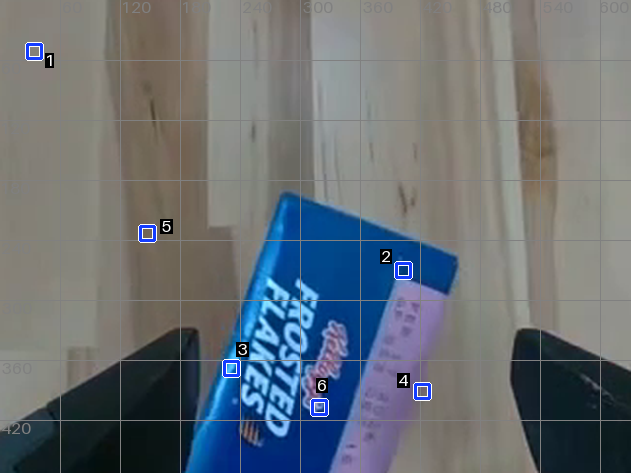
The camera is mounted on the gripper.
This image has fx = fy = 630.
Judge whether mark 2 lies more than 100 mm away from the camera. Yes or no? Yes.
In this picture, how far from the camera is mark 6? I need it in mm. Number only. 132
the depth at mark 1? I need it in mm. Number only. 266
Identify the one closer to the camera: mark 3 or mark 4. mark 3
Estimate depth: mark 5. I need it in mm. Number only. 258
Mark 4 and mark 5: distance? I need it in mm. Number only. 129
